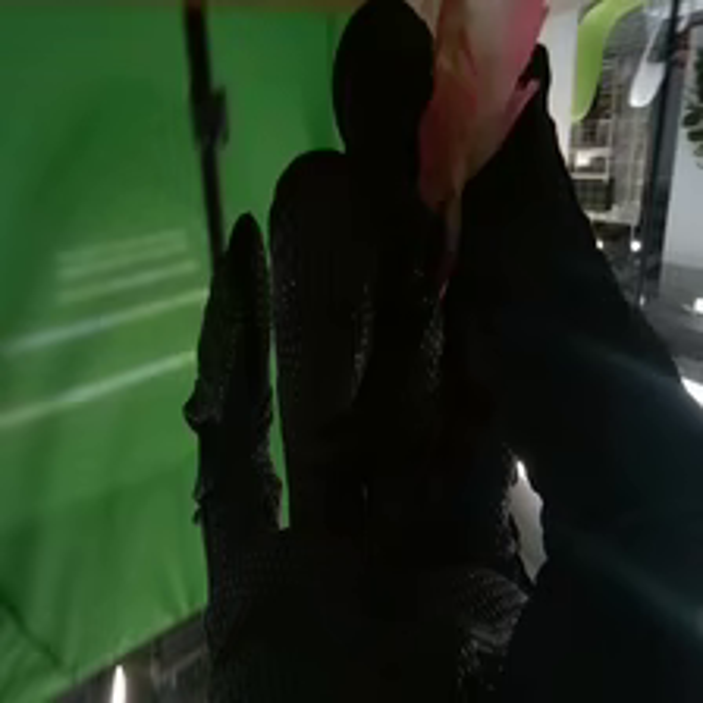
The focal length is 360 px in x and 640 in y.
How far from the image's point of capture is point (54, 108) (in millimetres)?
977

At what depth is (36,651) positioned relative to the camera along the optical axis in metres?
1.089

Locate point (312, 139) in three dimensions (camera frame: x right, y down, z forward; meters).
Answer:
(-0.155, -0.426, 1.282)

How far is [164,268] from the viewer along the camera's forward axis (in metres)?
1.152

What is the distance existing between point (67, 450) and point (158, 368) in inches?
11.25

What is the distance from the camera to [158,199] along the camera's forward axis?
111.2cm

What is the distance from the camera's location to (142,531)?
1220 mm

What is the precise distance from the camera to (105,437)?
1135 millimetres

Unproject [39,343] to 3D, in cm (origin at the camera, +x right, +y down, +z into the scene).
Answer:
(-92.0, -0.9, 102.3)

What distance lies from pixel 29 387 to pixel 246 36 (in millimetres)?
872

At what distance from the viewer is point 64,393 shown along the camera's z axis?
3.500ft

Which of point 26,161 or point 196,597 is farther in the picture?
point 196,597

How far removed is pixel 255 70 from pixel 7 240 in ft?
2.424

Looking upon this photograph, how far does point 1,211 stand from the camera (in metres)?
0.953

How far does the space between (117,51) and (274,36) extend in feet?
1.504

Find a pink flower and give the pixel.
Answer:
[475, 98]
